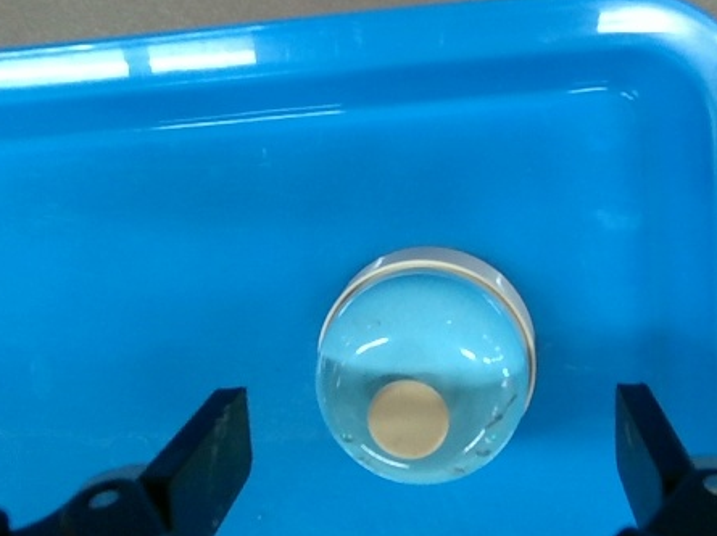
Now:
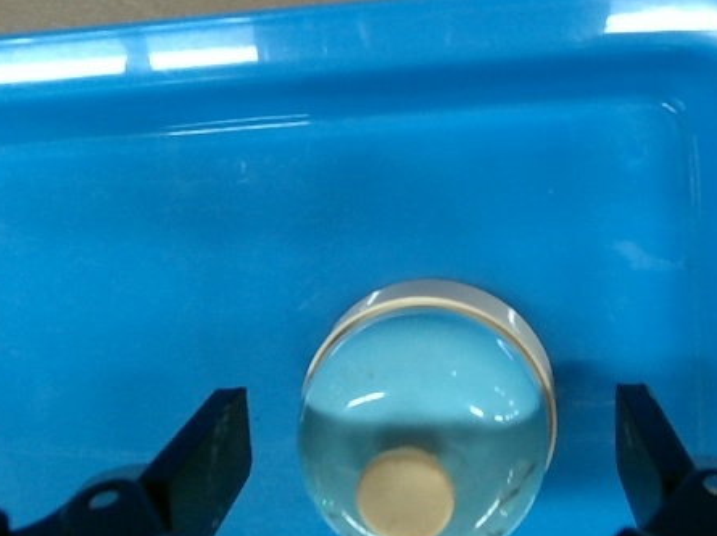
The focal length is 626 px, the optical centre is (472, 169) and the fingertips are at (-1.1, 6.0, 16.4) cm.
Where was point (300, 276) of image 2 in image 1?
[311, 247]
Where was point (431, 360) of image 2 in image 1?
[429, 311]
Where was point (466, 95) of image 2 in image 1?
[456, 87]
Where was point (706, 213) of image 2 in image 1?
[660, 187]
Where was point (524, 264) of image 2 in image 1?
[508, 234]
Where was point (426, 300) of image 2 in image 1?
[424, 262]
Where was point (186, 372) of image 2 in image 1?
[201, 347]
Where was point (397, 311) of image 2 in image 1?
[399, 272]
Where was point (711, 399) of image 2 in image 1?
[665, 356]
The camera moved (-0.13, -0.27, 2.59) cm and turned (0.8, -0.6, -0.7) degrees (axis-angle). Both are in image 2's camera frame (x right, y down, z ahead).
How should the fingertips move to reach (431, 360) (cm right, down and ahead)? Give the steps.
In image 1: (429, 311)
Lens distortion: small
Corrected for the turn = (429, 311) rotated by (-0.8, 0.6, 0.7) degrees = (434, 320)
Parallax in y = 320 − 360 = -40 px
Pixels from centre = 320 − 169 = 151 px
Depth = (focal length × move down − pixels from centre × move ahead) ÷ parallax = (626 × (-0.27) − 151 × 2.59) ÷ (-40) = (-169.02 − 391.09) ÷ (-40) = -560.11 ÷ (-40) = 14.0 cm
Right of the camera = (x − centre x) × depth ÷ focal length = (431 − 472) × 14.0 ÷ 626 = -0.9 cm
Down from the camera = (y − centre y) × depth ÷ focal length = (360 − 169) × 14.0 ÷ 626 = 4.3 cm
From the fingertips = (right, down, depth) − fingertips = (-0.9, 4.3, 14.0) − (-1.1, 6.0, 16.4) = (0.2, -1.7, -2.4) cm
Between the fingers? no
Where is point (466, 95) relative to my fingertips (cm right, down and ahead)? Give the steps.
In image 1: (456, 87)
Lens distortion: small
Corrected for the turn = (456, 87) rotated by (-0.8, 0.6, 0.7) degrees = (464, 96)
Parallax in x = 464 − 466 = -2 px, too small to triangulate
Depth ≈ 14.9 cm
Right of the camera = (x − centre x) × depth ÷ focal length = (466 − 472) × 14.9 ÷ 626 = -0.1 cm
Down from the camera = (y − centre y) × depth ÷ focal length = (95 − 169) × 14.9 ÷ 626 = -1.8 cm
From the fingertips = (right, down, depth) − fingertips = (-0.1, -1.8, 14.9) − (-1.1, 6.0, 16.4) = (1.0, -7.8, -1.5) cm
Between the fingers? no
